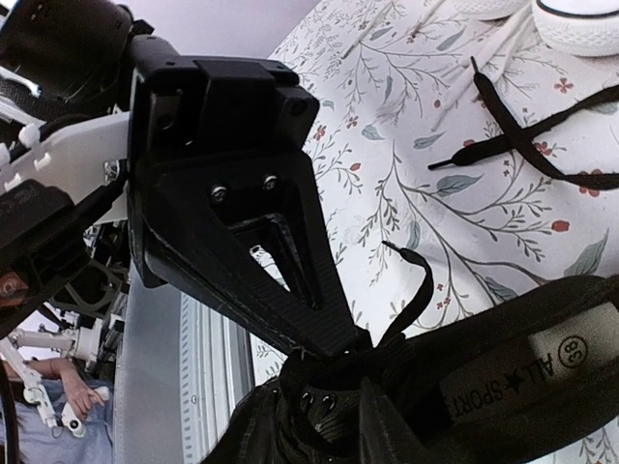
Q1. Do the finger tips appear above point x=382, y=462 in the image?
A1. Yes.

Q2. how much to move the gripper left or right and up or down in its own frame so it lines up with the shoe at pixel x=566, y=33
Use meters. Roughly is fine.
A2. It's 0.14 m to the right and 0.13 m up.

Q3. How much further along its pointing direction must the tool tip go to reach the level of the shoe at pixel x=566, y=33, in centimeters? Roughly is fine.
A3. 9 cm forward.

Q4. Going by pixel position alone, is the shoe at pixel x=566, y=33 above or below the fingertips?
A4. The shoe at pixel x=566, y=33 appears above the fingertips in the shot.

